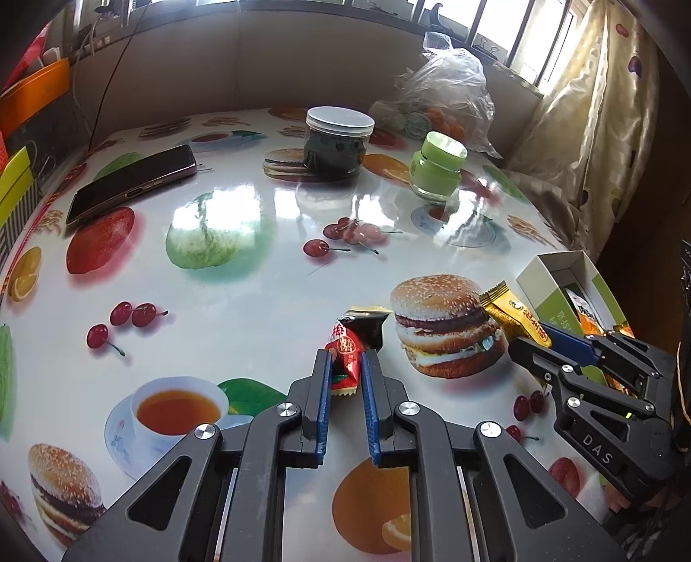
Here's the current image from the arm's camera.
From the camera's viewpoint, the farther of the spot at pixel 549,294 and the green jar near 437,167 is the green jar near 437,167.
From the camera's viewpoint, the farther of the spot at pixel 475,397 and the white lid near 340,117 is the white lid near 340,117.
From the camera's viewpoint, the farther of the phone near 130,184 and the spot at pixel 174,292 is the phone near 130,184.
